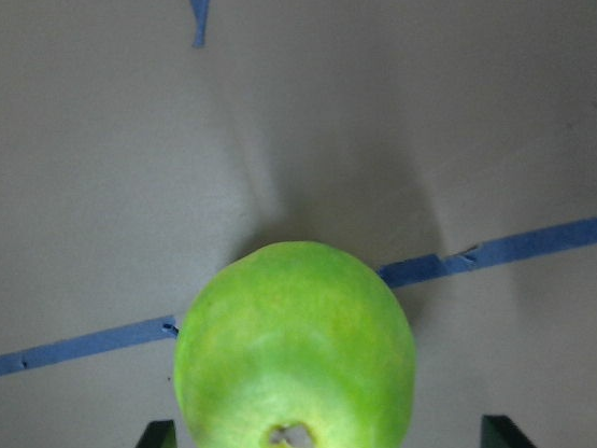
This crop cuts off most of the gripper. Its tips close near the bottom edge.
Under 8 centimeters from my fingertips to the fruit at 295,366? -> yes
